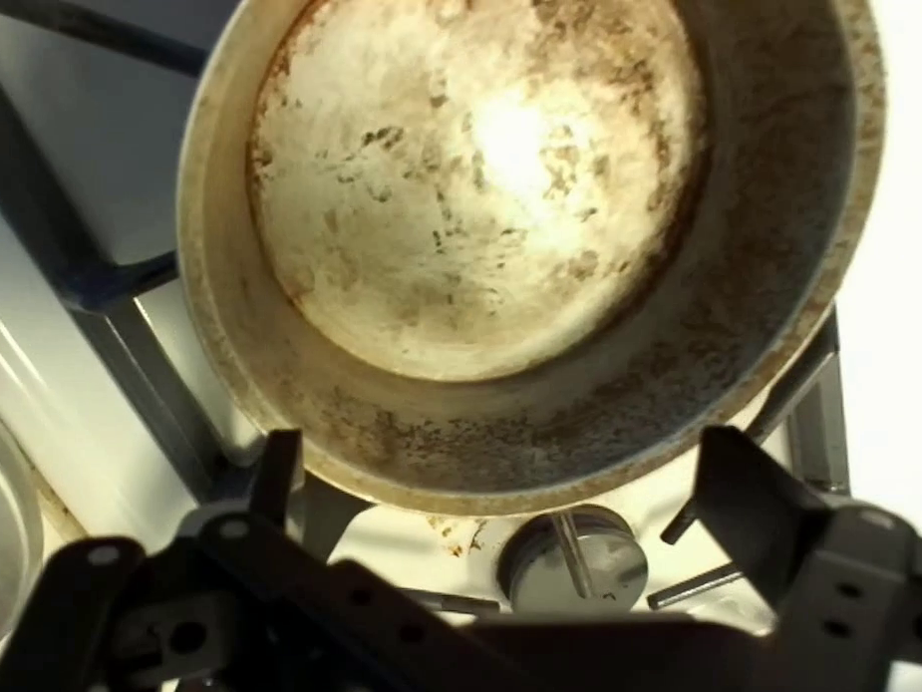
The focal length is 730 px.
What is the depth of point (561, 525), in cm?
29.5
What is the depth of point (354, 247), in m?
0.226
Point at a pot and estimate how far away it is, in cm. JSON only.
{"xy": [472, 298], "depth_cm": 23.6}
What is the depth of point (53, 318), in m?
0.251
